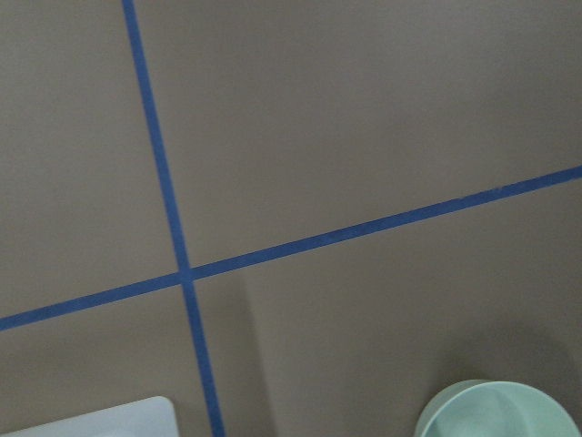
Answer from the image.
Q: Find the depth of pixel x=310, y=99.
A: Approximately 35.6 cm
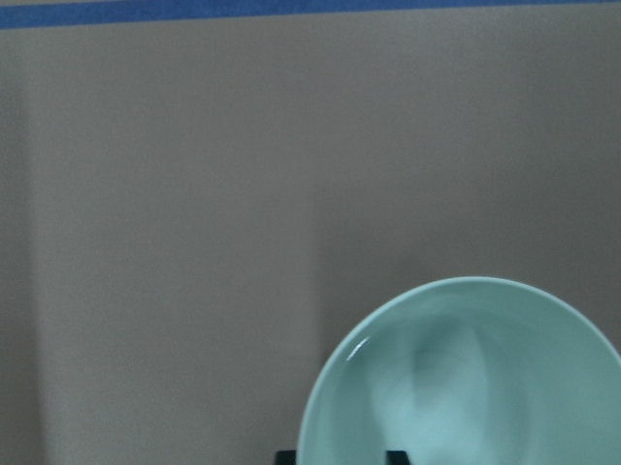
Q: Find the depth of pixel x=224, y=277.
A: Approximately 18.4 cm
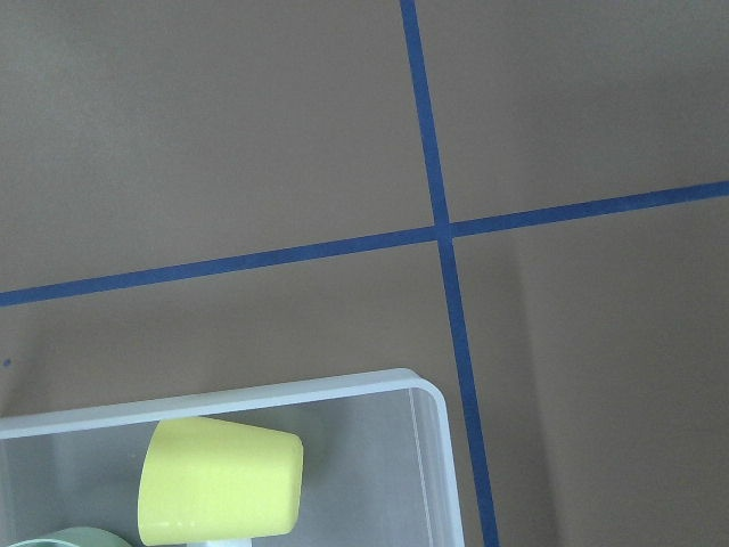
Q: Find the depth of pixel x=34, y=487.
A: Approximately 36.7 cm
